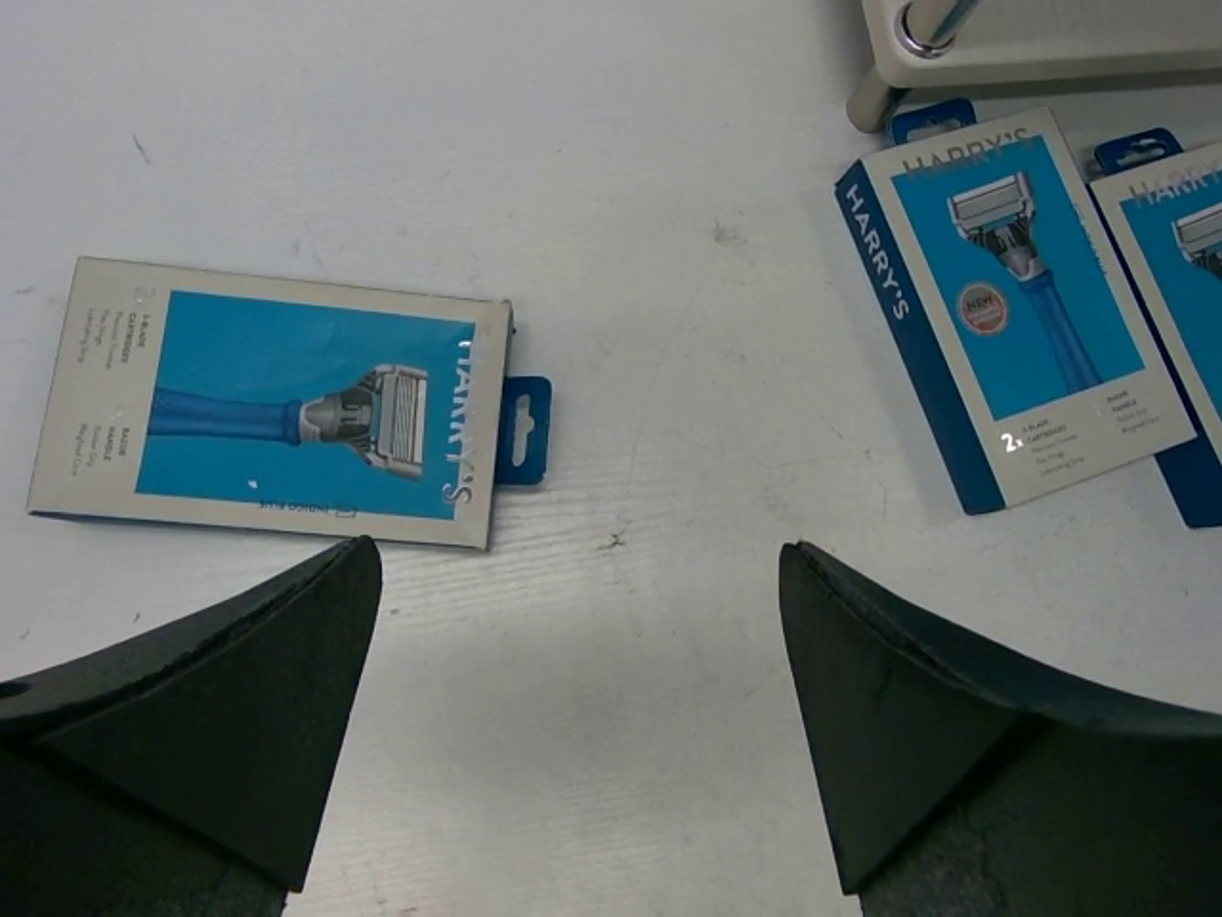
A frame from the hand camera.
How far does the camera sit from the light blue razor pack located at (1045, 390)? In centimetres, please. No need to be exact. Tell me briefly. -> 36 cm or so.
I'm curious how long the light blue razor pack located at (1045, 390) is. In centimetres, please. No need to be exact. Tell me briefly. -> About 21 cm.
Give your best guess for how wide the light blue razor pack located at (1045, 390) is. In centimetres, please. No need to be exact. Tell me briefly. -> Around 12 cm, I'd say.
